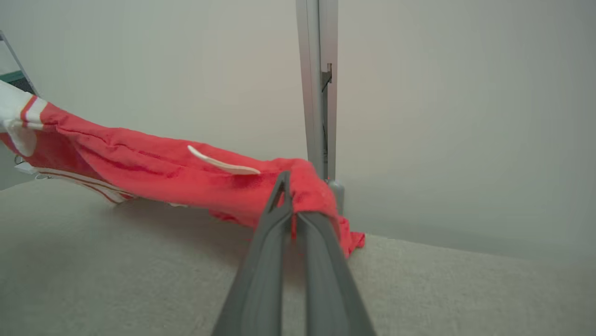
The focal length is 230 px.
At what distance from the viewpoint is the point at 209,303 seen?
0.707 ft

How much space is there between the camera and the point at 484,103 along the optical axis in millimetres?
355

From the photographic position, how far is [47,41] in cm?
57.3

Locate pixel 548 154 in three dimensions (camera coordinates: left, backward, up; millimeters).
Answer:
(-426, -361, 20)

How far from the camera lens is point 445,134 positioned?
40.0 centimetres

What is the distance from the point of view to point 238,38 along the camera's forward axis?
423 millimetres

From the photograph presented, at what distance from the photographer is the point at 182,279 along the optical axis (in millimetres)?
239

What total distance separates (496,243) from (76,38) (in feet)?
3.628

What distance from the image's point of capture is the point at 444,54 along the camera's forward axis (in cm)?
33.9

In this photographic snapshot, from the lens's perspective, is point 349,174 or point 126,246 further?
point 349,174

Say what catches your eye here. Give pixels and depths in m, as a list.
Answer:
- upright metal post (318, 94): 0.435 m

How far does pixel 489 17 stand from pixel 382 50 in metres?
0.146

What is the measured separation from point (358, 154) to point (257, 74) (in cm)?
26.0

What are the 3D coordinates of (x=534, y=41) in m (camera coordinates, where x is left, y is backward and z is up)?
(-0.332, -0.295, 0.173)

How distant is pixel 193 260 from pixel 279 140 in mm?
314

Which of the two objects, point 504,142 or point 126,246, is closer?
point 126,246

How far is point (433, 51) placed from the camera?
341mm

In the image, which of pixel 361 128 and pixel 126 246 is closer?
pixel 126 246
